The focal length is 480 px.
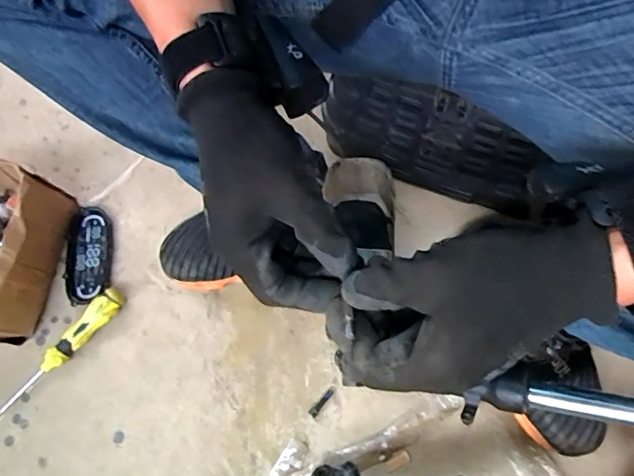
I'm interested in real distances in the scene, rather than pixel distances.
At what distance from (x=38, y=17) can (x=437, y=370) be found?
14.05 inches

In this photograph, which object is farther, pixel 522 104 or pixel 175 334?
pixel 175 334

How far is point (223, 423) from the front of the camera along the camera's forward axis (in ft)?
1.882

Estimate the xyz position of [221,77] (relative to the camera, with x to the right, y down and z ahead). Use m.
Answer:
(-0.054, -0.091, 0.274)

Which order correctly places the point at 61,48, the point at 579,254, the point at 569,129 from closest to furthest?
the point at 579,254
the point at 569,129
the point at 61,48

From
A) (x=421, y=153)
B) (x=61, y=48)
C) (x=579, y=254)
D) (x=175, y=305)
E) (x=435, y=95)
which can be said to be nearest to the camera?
(x=579, y=254)

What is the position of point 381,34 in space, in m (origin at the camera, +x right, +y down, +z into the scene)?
(0.051, -0.158, 0.370)

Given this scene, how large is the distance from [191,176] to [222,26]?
22.4 cm

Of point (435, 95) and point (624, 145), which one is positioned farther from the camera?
point (435, 95)

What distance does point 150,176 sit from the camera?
677 mm

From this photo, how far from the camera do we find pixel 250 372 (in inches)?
23.17

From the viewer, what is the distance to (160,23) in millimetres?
275

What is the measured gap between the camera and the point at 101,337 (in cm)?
61.1

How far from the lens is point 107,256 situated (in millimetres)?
647

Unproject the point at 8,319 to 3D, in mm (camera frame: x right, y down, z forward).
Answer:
(-361, 96, 581)

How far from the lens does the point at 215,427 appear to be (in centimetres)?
57.3

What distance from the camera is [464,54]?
0.346m

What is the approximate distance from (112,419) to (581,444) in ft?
1.735

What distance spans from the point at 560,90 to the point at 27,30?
1.239ft

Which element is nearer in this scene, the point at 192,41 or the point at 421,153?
the point at 192,41

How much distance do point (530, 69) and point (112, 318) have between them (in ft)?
1.771

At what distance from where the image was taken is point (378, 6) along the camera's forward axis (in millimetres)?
351
